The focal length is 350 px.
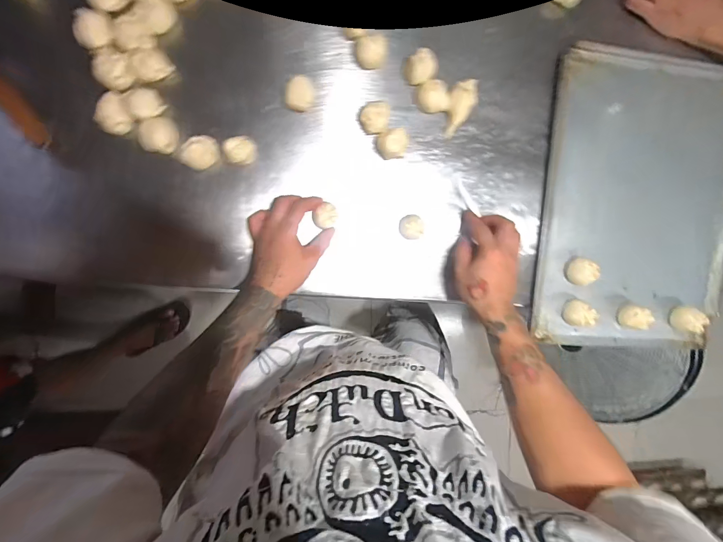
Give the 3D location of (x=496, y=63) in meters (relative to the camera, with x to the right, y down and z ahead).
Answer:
(0.209, -0.321, 0.548)

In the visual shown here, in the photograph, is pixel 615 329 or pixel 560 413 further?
pixel 615 329

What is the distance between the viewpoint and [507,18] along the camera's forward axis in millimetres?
538

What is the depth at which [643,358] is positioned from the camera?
38.33 inches

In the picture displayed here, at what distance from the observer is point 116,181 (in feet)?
1.670

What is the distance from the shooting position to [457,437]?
32.0 cm

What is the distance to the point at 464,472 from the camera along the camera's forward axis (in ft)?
0.880

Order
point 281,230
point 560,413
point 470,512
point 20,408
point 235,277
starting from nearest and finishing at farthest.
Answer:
point 470,512 < point 560,413 < point 281,230 < point 235,277 < point 20,408

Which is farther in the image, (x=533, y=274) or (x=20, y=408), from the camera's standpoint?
(x=20, y=408)

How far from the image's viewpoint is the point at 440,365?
63.3cm

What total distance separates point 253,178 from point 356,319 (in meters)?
0.886

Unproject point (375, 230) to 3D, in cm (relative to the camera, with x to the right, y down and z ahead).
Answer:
(2.3, -6.5, 57.7)

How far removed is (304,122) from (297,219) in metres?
0.149

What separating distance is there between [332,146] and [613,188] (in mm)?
449

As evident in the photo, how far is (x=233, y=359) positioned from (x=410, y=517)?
0.835 ft

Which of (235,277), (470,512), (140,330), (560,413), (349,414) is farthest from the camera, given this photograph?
(140,330)

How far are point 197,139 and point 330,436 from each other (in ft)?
1.298

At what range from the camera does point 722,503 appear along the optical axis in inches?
53.29

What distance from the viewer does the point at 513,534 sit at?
218 millimetres

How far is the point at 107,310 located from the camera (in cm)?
140.1

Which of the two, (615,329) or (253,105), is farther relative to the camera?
(615,329)

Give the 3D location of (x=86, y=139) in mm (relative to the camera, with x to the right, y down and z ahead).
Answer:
(-366, -175, 473)

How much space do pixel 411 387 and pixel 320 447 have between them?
13.1cm
